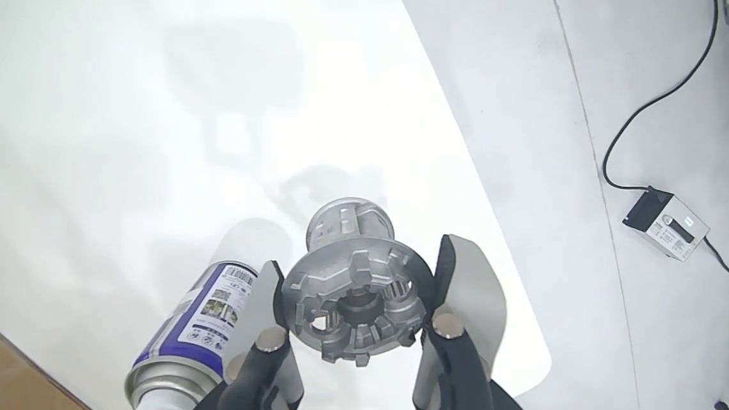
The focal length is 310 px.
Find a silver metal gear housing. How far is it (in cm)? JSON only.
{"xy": [354, 305], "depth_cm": 11.0}
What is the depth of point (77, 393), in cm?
23.8
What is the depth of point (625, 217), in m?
0.92
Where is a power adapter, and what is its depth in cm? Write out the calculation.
Pixel: (667, 226)
Edges: (653, 244), (684, 201)
Apparent size = √((684 − 653)² + (244 − 201)²) = 53 px
Real size ≈ 15.6 cm
Depth = focal length × real size ÷ apparent size = 310 × 15.6 ÷ 53 = 91.2 cm
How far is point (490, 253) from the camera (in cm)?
21.8
